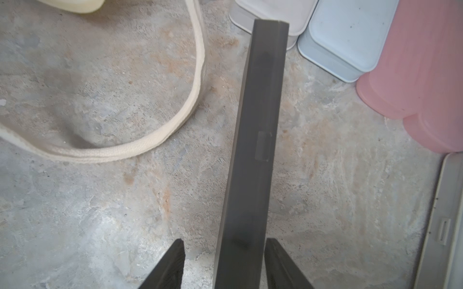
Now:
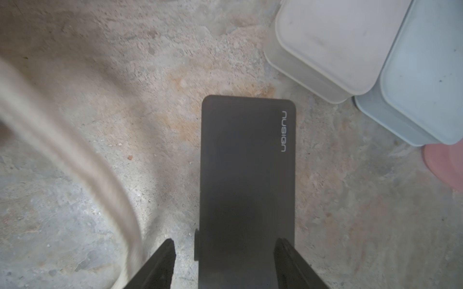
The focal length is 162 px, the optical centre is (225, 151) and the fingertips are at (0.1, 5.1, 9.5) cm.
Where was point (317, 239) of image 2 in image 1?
[277, 149]
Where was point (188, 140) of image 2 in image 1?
[174, 72]
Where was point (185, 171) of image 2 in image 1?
[171, 94]
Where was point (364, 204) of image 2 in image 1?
[312, 125]
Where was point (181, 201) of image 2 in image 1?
[168, 115]
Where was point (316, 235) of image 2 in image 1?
[275, 146]
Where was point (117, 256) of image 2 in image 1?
[116, 151]
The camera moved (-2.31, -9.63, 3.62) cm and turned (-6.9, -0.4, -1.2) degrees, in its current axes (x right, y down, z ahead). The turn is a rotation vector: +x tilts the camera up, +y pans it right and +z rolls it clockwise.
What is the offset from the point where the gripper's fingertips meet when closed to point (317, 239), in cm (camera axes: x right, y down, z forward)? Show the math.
Same point in image 1: (277, 149)
Lens distortion: small
With the camera's turn undone = (277, 149) rotated by (6.9, 0.4, 1.2) degrees = (279, 130)
Shift in y = 130 - 239 = -109 px
Pixels from centre = 130 - 151 = -21 px
Depth = (focal length * move down - pixels from centre * move ahead) / shift = (162 * (-9.63) - (-21) * 3.62) / (-109) = (-1560.06 - (-76.02)) / (-109) = -1484.04 / (-109) = 13.6 cm
Right of the camera ~ 7.8 cm
Down from the camera ~ 6.9 cm
From the fingertips = (right, down, depth) - fingertips = (7.8, 6.9, 13.6) - (0.1, 5.1, 9.5) = (7.7, 1.8, 4.1) cm
Between the fingers? no
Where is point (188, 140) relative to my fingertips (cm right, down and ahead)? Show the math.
Same point in image 1: (174, 72)
Lens distortion: small, but non-square pixels can throw off triangulation
Depth by eye ~ 13.5 cm
Right of the camera = (x - centre x) * depth / focal length = (188 - 225) * 13.5 / 162 = -3.1 cm
Down from the camera = (y - centre y) * depth / focal length = (140 - 151) * 13.5 / 162 = -0.9 cm
From the fingertips = (right, down, depth) - fingertips = (-3.1, -0.9, 13.5) - (0.1, 5.1, 9.5) = (-3.2, -6.0, 4.0) cm
Between the fingers? no
